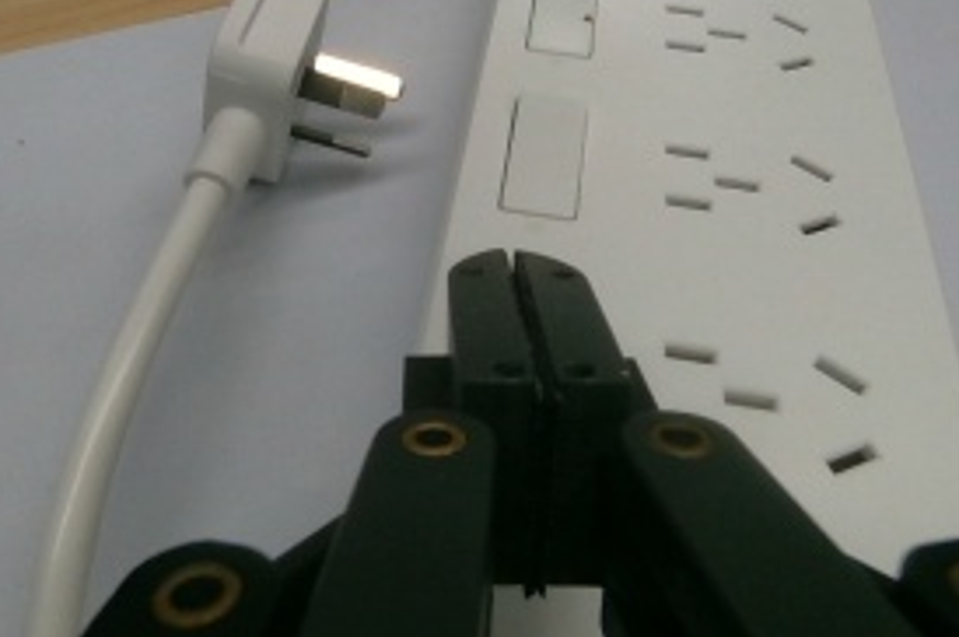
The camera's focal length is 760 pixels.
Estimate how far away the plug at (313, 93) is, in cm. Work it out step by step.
Physical size: about 3.6 cm
Edge pixels: (211, 65), (380, 111)
Size in the image = sqrt((380 - 211)^2 + (111 - 65)^2) = 175 px
Depth = focal length * physical size / size in the image = 760 * 3.6 / 175 = 15.6 cm
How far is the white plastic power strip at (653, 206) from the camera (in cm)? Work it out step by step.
Physical size: about 8.4 cm
Edge pixels: (464, 164), (932, 268)
Size in the image = sqrt((932 - 464)^2 + (268 - 164)^2) = 479 px
Depth = focal length * physical size / size in the image = 760 * 8.4 / 479 = 13.3 cm
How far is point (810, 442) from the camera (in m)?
0.112
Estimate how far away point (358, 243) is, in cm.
16.2
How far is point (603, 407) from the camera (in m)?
0.074
